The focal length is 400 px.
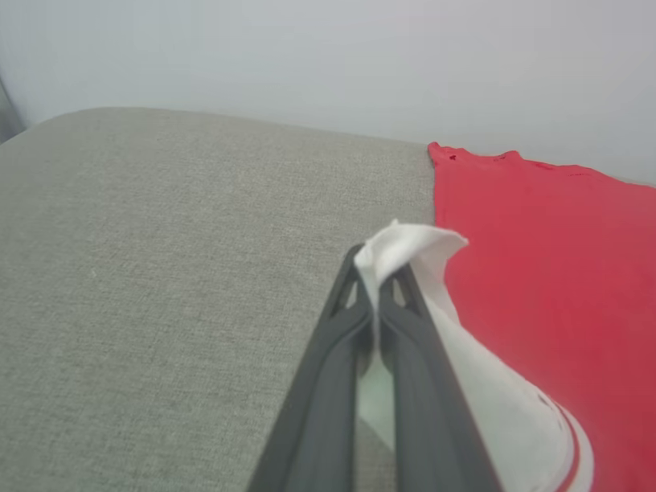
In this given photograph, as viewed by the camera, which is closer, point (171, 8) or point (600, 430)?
point (600, 430)

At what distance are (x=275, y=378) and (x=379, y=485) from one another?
7.4cm

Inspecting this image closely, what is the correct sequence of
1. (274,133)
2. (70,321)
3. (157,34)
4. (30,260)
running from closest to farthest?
1. (70,321)
2. (30,260)
3. (274,133)
4. (157,34)

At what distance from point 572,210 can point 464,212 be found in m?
0.114

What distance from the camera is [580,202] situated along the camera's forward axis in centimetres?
35.1

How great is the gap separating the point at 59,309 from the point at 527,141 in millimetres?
607

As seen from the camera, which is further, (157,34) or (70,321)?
(157,34)

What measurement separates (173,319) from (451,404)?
0.696 feet

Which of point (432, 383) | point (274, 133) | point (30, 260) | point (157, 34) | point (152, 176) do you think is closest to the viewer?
point (432, 383)

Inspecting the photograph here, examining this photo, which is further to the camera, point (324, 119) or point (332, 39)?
point (324, 119)

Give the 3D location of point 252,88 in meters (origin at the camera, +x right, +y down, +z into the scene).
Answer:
(-0.115, -0.242, 0.614)

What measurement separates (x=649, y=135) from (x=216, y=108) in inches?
27.15

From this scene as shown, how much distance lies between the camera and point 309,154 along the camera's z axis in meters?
0.399

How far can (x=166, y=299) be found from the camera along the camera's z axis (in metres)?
0.253

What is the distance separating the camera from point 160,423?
0.204 m

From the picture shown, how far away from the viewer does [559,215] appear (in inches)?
13.12

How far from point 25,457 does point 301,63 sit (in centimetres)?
53.2

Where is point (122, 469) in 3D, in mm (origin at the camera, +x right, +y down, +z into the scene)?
(-90, 99, 191)

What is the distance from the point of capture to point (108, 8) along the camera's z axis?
0.579 m

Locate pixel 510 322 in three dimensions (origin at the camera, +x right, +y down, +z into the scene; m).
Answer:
(0.117, 0.050, 0.241)

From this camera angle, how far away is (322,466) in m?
0.056

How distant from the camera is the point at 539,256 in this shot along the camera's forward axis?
0.287 meters

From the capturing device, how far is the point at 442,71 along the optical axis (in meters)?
0.537
